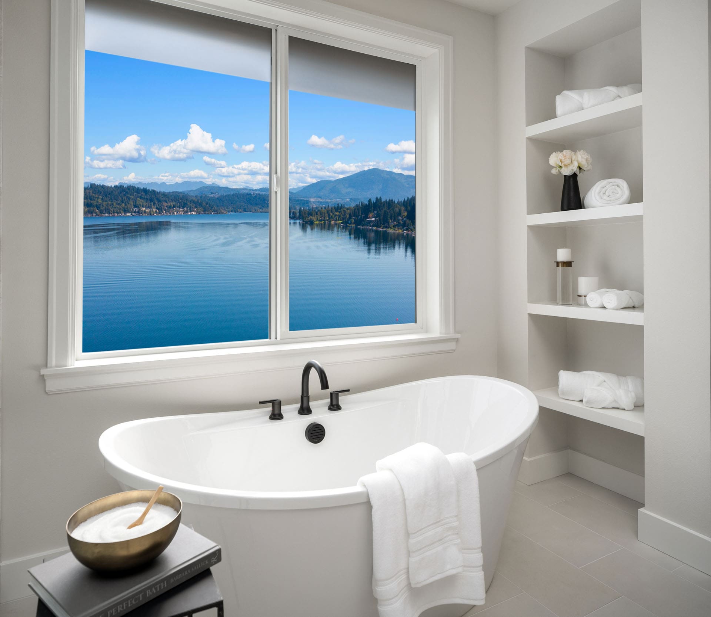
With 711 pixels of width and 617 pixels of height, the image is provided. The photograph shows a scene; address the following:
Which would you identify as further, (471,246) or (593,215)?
(471,246)

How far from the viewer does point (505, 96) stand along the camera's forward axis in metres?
2.79

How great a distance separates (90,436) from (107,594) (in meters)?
1.29

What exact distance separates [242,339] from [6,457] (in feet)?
3.41

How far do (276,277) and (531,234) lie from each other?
59.1 inches

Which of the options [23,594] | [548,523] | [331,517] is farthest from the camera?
[548,523]

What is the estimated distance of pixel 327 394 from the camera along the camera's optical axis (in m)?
2.38

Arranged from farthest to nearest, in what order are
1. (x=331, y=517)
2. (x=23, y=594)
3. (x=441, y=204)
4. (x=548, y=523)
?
(x=441, y=204) → (x=548, y=523) → (x=23, y=594) → (x=331, y=517)

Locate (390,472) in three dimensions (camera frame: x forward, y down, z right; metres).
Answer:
(1.35, 0.48, 0.10)

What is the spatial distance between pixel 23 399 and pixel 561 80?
323cm

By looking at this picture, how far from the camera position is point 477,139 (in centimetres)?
280

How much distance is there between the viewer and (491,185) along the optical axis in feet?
9.38

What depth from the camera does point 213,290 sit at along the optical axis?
2324 mm

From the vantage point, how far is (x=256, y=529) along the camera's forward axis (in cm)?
124

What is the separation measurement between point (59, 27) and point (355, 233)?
1.59 meters

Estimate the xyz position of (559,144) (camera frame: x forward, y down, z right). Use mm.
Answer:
(2795, -989, 1232)

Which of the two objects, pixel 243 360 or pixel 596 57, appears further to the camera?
pixel 596 57

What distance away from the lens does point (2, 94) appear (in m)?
1.69

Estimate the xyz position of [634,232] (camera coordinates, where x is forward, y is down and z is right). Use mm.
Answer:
(2482, -410, 1495)

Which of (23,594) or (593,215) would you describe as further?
(593,215)

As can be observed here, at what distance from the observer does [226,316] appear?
233cm

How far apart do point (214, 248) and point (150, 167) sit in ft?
1.52

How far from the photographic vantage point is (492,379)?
235 cm
